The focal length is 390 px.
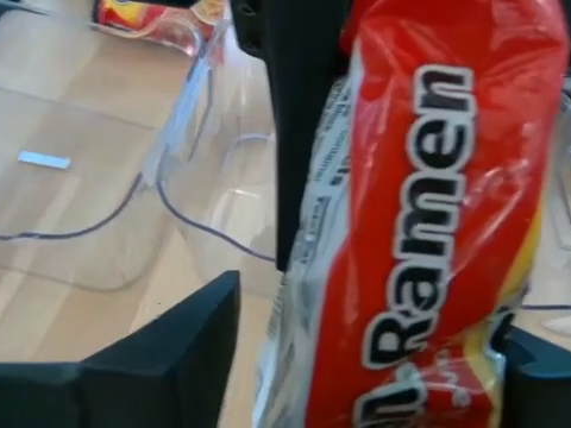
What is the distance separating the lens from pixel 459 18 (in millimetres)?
62

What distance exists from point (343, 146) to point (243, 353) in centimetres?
21.6

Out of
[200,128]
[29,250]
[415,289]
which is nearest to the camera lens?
[415,289]

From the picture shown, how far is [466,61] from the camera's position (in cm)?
6.1

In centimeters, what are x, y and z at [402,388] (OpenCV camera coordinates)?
(1.9, 2.8, 6.2)

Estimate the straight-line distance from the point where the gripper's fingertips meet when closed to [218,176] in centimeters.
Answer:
23.0

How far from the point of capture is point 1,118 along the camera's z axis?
319mm

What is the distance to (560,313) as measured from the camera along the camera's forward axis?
12.16 inches

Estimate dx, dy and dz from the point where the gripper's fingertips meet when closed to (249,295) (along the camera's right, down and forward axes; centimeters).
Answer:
(-3.4, 3.9, 16.8)

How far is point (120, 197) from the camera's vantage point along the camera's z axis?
299 mm

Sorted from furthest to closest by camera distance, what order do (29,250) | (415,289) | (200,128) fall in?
(200,128)
(29,250)
(415,289)

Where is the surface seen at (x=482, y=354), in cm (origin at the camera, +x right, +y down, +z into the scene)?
(3.3, 2.3, 6.4)

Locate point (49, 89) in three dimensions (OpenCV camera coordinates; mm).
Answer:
(-213, -112, 341)

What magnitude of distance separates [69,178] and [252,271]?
163mm

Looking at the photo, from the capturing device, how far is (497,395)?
0.061 m

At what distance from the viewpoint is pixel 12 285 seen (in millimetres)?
254

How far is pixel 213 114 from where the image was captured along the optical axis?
0.357 m

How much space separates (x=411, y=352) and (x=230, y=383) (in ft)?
0.691

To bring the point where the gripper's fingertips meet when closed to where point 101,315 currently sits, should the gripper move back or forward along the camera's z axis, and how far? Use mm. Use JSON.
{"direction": "forward", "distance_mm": 144}

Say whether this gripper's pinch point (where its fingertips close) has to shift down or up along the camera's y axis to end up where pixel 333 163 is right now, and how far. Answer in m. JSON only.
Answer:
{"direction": "up", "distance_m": 0.030}

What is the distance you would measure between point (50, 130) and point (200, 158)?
128 mm

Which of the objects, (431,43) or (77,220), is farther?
(77,220)

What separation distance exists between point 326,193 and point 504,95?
3.2 centimetres

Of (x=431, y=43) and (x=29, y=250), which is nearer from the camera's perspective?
(x=431, y=43)

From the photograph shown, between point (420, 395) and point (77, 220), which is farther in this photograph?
point (77, 220)

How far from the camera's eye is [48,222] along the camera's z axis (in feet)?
0.917

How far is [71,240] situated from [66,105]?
0.136m
